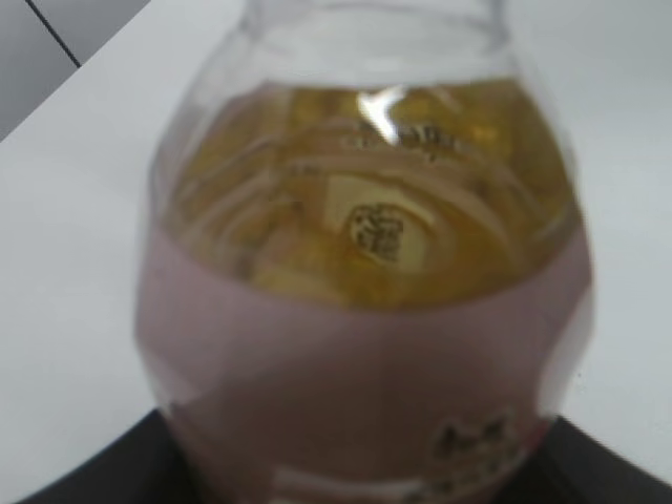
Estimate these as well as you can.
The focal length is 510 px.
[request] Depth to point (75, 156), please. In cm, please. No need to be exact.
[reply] From where the picture was taken, point (75, 156) is about 34 centimeters away.
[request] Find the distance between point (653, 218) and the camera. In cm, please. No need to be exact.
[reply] In this image, the depth of point (653, 218) is roughly 22 centimeters.
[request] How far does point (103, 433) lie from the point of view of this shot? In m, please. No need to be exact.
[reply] The range from the camera to point (103, 433) is 0.22 meters.
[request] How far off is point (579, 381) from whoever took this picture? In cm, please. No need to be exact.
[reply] From where the picture was taken, point (579, 381) is about 19 centimeters away.
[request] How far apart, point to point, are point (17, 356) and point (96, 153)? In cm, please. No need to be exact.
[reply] Point (96, 153) lies at a distance from point (17, 356) of about 14 centimeters.
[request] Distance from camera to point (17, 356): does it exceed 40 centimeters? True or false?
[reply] False.
